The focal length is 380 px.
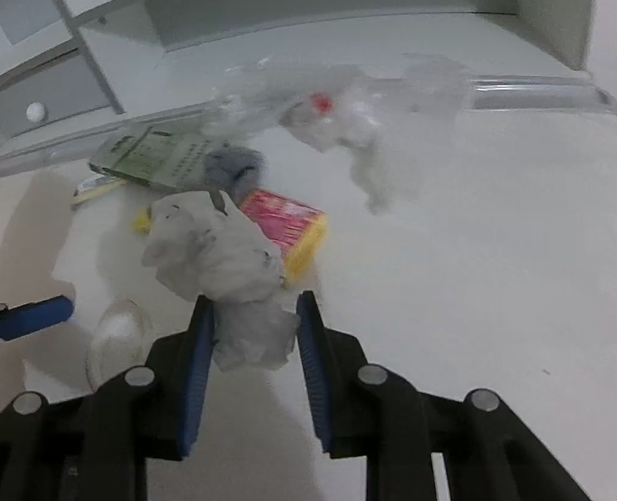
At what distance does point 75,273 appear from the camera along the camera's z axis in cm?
23.1

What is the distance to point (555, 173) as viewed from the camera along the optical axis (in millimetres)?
215

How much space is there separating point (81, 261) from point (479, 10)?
20.02 inches

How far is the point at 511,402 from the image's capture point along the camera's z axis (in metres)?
0.15

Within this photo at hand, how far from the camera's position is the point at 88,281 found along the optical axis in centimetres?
22.5

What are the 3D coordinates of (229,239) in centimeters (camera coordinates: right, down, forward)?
(-2.5, -0.3, 11.8)

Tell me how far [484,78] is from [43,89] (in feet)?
1.55

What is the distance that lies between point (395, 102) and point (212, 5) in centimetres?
32.2

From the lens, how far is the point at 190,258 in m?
0.12

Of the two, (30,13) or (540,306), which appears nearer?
(540,306)

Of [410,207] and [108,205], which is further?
[108,205]

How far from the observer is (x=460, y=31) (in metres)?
0.34

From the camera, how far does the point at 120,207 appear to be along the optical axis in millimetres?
263

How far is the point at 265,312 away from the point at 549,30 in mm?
426

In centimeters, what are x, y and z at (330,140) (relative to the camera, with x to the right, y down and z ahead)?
(1.5, -7.3, 24.1)

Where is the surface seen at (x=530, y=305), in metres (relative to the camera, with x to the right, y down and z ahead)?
(0.119, 0.031, 0.172)

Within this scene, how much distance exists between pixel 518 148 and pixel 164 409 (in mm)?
268

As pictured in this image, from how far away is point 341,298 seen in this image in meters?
0.20

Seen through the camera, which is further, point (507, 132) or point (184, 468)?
point (507, 132)

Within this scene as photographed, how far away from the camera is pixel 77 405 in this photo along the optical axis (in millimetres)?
67

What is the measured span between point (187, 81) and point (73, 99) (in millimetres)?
141

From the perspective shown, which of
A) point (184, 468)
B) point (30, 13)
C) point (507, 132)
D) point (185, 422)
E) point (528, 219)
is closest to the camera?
point (185, 422)

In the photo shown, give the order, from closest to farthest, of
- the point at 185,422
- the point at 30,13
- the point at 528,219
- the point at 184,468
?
the point at 185,422 < the point at 184,468 < the point at 528,219 < the point at 30,13
